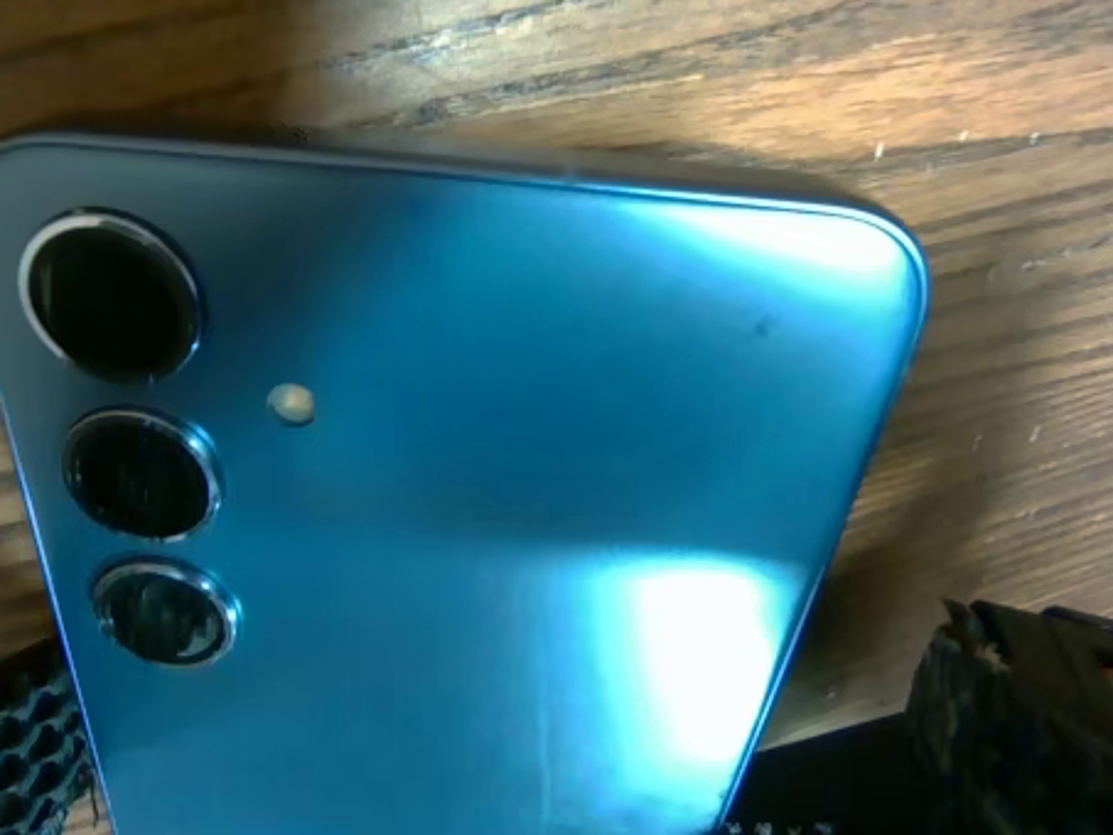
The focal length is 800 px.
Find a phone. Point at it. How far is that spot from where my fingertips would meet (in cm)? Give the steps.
Where the fingertips would meet: pixel (465, 677), depth ≈ 9.5 cm
Phone: pixel (448, 401), depth ≈ 7.2 cm
Forward = object depth - fingertip depth = 7.2 - 9.5 = -2.3 cm
Right of the fingertips ≈ -0.1 cm
Down from the fingertips ≈ -3.3 cm
Total distance = √(forward² + right² + down²) = √((-2.3)² + (-0.1)² + (-3.3)²) = 4.0 cm
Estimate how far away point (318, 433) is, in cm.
7.3
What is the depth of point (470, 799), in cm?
9.8
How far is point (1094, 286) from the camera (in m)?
0.118
